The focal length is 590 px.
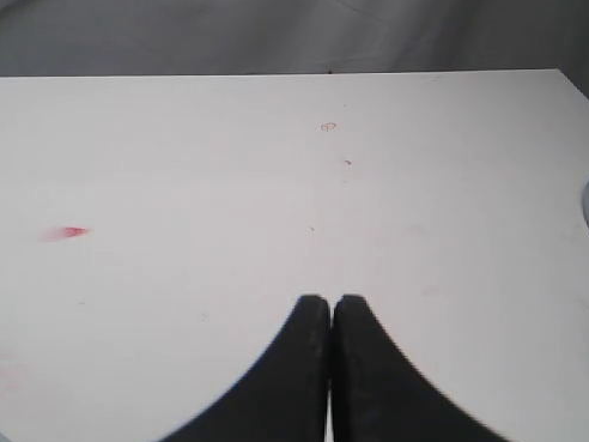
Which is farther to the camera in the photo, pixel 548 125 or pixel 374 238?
pixel 548 125

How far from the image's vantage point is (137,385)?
32.7 centimetres

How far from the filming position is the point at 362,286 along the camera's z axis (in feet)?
1.257

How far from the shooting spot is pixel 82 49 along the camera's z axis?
946 millimetres

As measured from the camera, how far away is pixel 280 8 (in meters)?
0.925

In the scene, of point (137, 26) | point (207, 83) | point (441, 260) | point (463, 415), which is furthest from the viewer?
point (137, 26)

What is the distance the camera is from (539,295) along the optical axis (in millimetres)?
374

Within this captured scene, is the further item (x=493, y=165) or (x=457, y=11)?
(x=457, y=11)

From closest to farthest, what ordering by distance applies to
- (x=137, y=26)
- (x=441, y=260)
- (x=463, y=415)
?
(x=463, y=415) → (x=441, y=260) → (x=137, y=26)

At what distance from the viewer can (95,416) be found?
31.3cm

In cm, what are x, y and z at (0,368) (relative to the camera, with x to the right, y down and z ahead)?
(-16.1, 8.1, 33.9)

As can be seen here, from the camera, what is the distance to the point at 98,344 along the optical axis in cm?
35.1

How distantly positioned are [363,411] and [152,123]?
531 millimetres

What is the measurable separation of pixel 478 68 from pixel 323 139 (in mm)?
562

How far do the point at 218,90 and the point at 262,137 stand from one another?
0.117 m

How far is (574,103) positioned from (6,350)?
54.8 centimetres

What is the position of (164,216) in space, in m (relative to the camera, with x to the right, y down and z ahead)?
(-0.098, -0.004, 0.452)

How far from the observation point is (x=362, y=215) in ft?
1.465

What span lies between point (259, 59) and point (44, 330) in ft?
2.290

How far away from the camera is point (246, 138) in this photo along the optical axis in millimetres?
547

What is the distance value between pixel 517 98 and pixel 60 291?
0.473m

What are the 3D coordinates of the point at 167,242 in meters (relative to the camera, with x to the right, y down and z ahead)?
(-0.090, 0.015, 0.425)

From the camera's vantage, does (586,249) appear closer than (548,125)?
Yes
